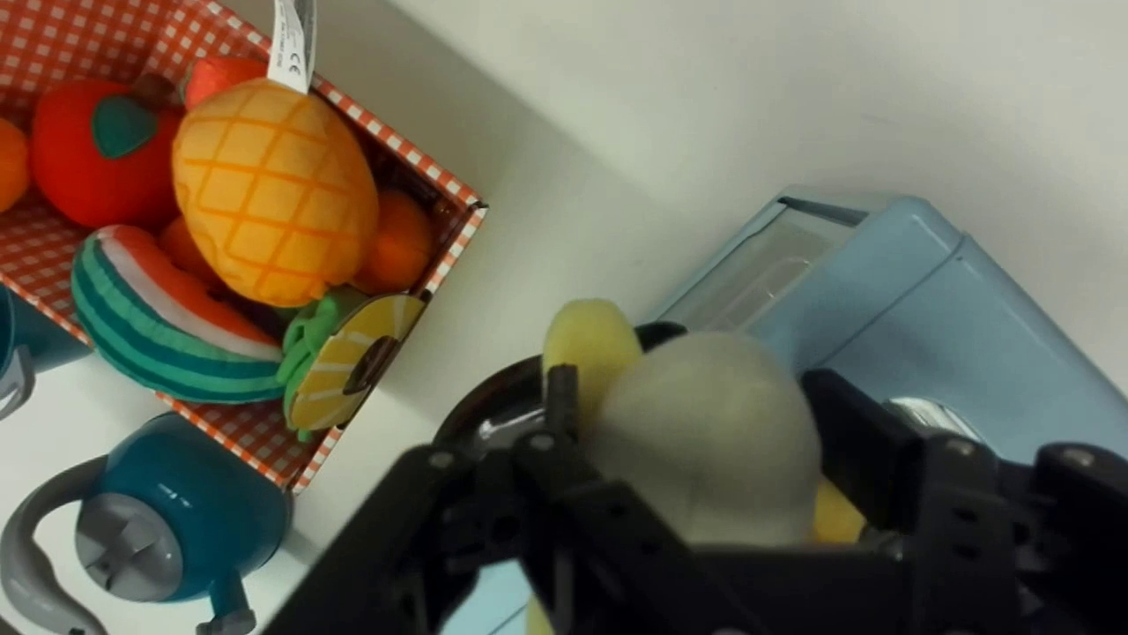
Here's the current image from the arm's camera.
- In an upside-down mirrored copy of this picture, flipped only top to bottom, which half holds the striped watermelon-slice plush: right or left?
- Left
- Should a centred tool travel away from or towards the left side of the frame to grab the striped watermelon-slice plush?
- Towards
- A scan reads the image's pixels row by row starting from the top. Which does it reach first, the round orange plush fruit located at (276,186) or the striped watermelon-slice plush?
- The round orange plush fruit
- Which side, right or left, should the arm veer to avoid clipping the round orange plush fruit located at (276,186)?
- Right
